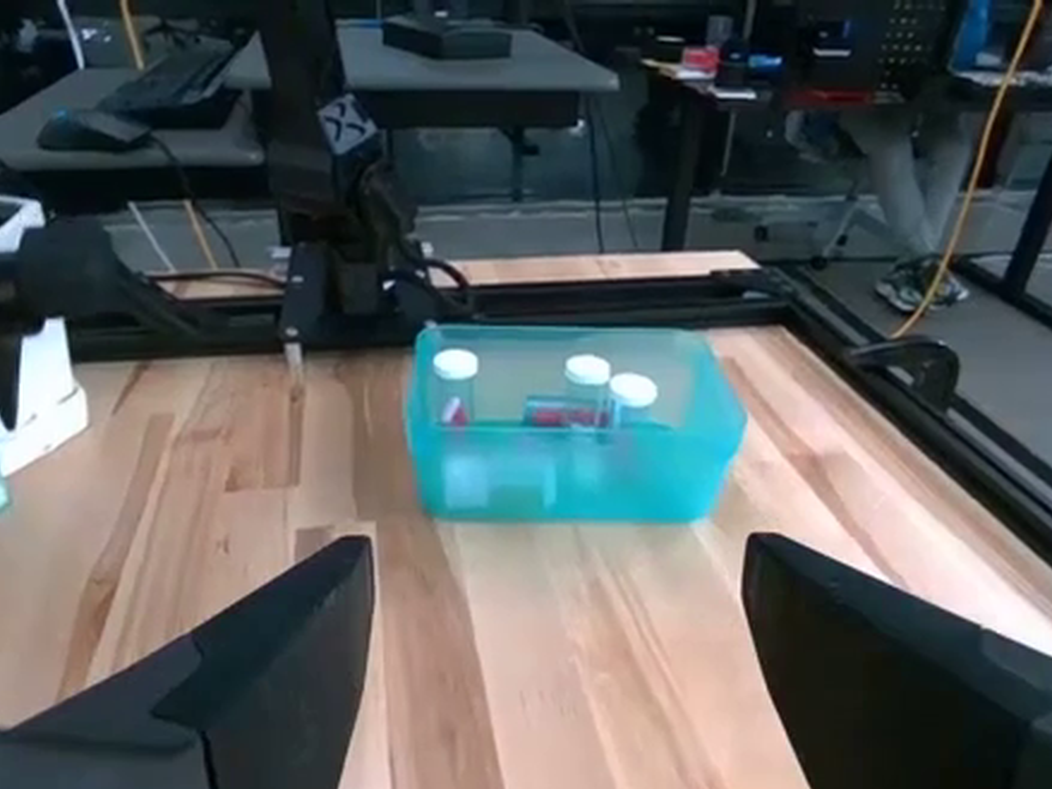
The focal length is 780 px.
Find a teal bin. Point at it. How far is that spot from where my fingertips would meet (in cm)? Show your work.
Where the fingertips would meet: at (570, 563), depth ~ 10.9 cm
Teal bin: at (545, 444), depth ~ 40.6 cm
Ahead = object depth - fingertip depth = 40.6 - 10.9 = 29.7 cm
Right of the fingertips ~ 1.6 cm
Down from the fingertips ~ -1.2 cm
Total distance = sqrt(ahead**2 + right**2 + down**2) = sqrt(29.7**2 + 1.6**2 + (-1.2)**2) = 29.8 cm
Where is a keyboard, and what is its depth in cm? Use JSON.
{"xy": [178, 97], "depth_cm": 97.3}
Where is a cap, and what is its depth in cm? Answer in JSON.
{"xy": [456, 363], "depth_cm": 46.3}
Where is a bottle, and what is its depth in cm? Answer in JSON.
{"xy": [588, 370], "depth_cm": 45.3}
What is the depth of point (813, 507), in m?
0.449
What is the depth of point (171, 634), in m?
0.357
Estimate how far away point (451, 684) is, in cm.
33.8
